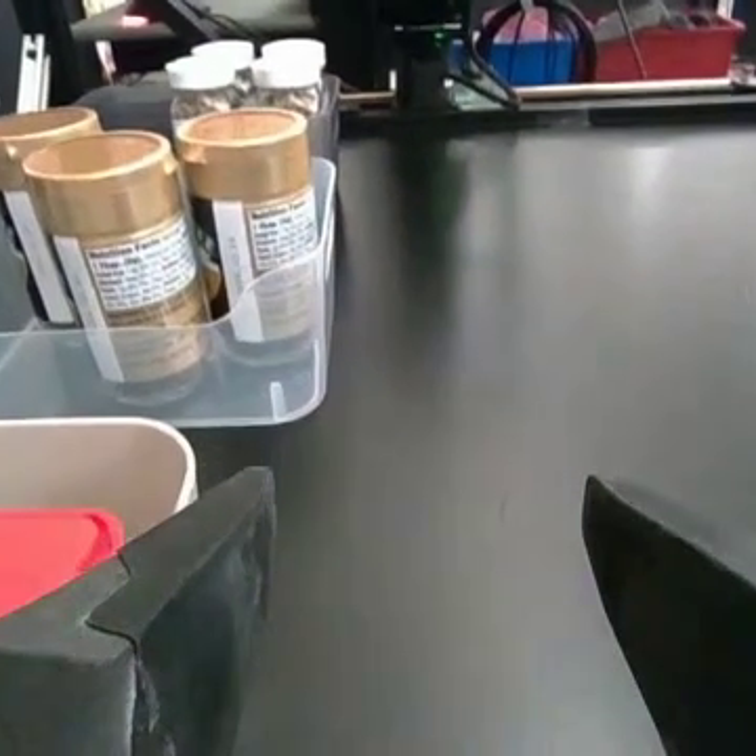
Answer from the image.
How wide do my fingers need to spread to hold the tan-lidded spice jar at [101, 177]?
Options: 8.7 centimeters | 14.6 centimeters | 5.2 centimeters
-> 5.2 centimeters
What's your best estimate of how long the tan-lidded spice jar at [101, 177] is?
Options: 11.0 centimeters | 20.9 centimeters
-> 11.0 centimeters
